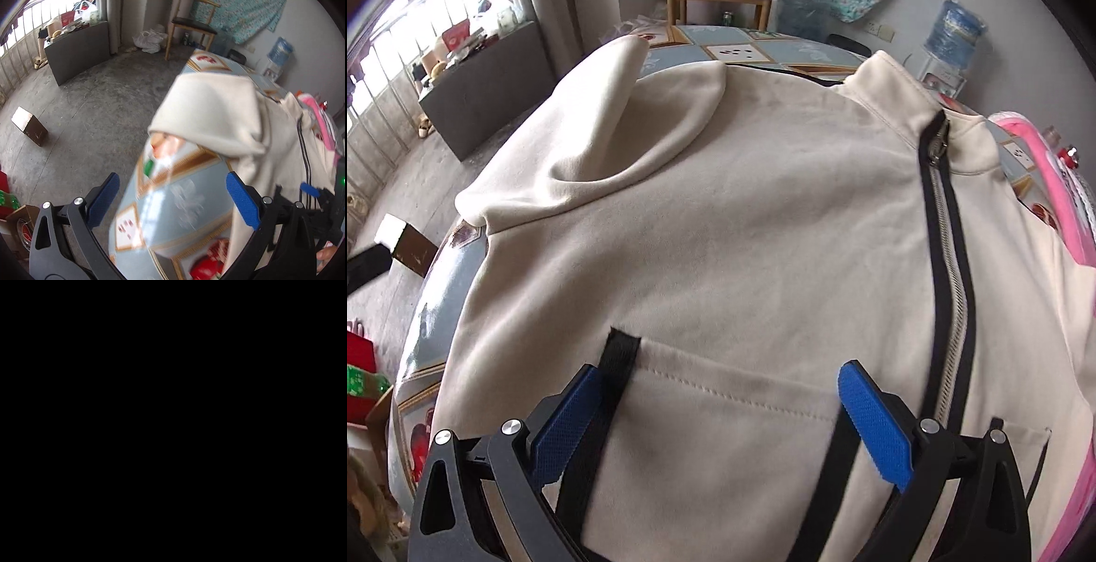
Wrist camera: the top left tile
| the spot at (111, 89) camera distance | 83.9 cm. |
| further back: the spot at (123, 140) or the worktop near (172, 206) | The spot at (123, 140). |
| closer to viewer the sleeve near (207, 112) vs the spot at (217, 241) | The spot at (217, 241). |
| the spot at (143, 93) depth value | 87.5 cm. |
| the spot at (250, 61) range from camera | 141.5 cm. |
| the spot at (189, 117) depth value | 22.7 cm. |
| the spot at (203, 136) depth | 20.6 cm. |
